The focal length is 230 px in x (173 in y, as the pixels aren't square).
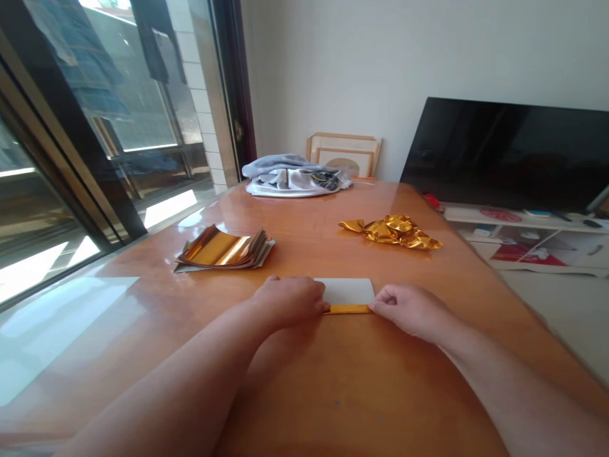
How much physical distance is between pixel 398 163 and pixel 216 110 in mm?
1087

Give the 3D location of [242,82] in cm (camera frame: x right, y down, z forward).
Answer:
(-30.7, -98.3, 118.1)

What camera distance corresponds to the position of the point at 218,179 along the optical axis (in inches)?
63.10

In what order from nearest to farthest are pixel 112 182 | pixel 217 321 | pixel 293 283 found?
pixel 217 321 < pixel 293 283 < pixel 112 182

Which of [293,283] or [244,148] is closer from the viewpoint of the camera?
[293,283]

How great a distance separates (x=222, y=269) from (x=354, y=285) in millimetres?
255

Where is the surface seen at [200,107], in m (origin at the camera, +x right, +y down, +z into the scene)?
(-0.549, -0.866, 1.286)

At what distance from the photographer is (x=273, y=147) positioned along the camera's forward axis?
157.9cm

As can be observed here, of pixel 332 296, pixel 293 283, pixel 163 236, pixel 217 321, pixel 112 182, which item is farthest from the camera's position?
pixel 112 182

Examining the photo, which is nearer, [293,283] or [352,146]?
[293,283]

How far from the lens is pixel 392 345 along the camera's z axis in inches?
11.70

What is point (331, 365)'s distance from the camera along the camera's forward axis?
28.6 centimetres

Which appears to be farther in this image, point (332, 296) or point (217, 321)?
point (332, 296)

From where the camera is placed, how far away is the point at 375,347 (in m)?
0.298

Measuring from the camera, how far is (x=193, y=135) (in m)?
3.009

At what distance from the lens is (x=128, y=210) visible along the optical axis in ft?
2.516

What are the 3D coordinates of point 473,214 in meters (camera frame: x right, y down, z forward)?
(1.072, -0.116, 1.312)

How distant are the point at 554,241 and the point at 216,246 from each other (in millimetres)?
2184

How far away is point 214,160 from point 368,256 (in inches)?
54.43

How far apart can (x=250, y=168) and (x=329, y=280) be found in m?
0.815

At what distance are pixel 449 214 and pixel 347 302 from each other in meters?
1.293

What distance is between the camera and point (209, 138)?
143.3 cm

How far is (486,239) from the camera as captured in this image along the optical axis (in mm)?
1375
